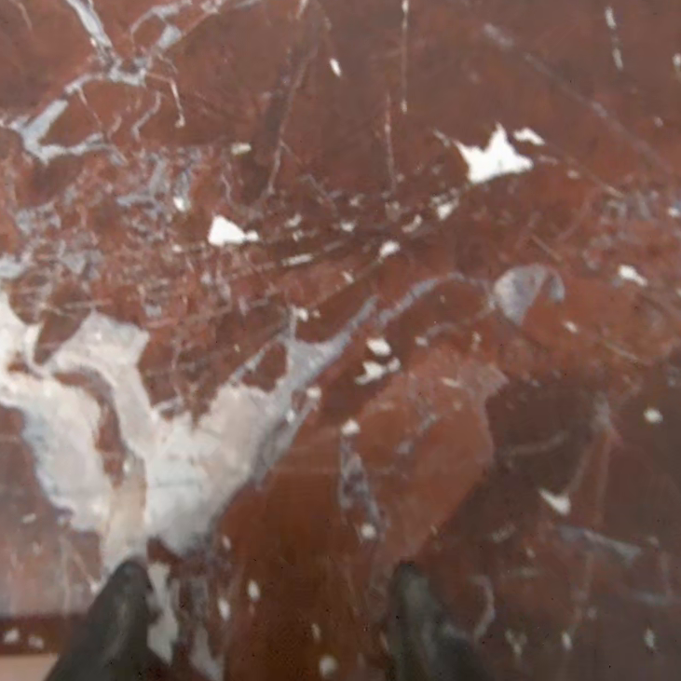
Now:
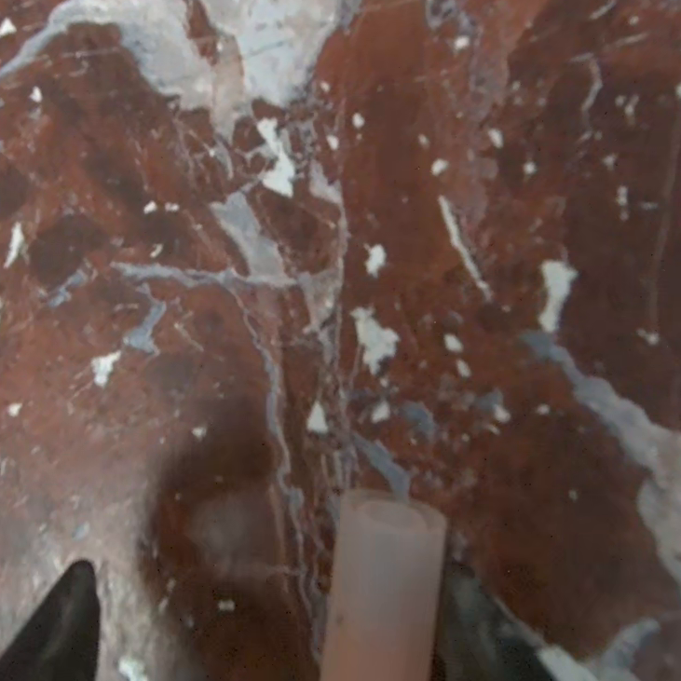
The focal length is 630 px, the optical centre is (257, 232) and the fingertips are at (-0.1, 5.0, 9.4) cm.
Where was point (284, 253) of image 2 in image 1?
out of view
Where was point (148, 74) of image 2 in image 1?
[43, 478]
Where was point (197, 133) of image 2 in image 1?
[82, 560]
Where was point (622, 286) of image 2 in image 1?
out of view
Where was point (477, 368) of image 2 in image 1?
out of view
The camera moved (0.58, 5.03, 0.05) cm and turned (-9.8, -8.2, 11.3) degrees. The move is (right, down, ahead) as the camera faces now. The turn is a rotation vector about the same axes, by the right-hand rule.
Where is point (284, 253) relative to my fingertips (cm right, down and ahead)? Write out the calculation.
In image 1: out of view, so can't triangulate
Estimated depth ≈ 10.5 cm
Right of the camera = (x - centre x) · depth / focal length = (284 - 257) · 10.5 / 630 = 0.5 cm
Down from the camera = (y - centre y) · depth / focal length = (253 - 232) · 10.5 / 630 = 0.3 cm
From the fingertips = (right, down, depth) - fingertips = (0.5, 0.3, 10.5) - (-0.1, 5.0, 9.4) = (0.6, -4.7, 1.1) cm
Would closing now pinch that exact spot? no
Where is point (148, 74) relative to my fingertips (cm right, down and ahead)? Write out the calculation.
In image 1: (43, 478)
Lens distortion: small, but non-square pixels can throw off triangulation
Estimated depth ≈ 11.2 cm
Right of the camera ≈ -1.9 cm
Down from the camera ≈ -2.6 cm
From the fingertips = (right, down, depth) - fingertips = (-1.9, -2.6, 11.2) - (-0.1, 5.0, 9.4) = (-1.8, -7.6, 1.8) cm
Would closing now pinch that exact spot? no
